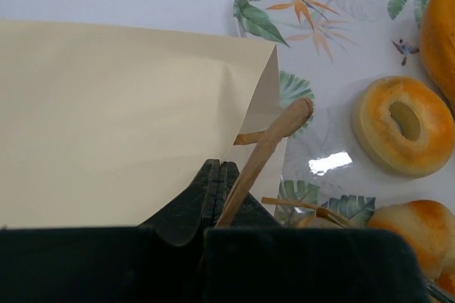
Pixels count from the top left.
For a two-finger grasp, how wide is the pale round bun located at 404,123? Give it in m.

0.092 m

please estimate depth for the pale round bun located at 404,123
Give it in m.

0.308 m

please estimate depth for the leaf-patterned white tray
Give it in m.

0.363 m

Give the depth of the tan paper bag relative to the camera. Give it in m.

0.255 m

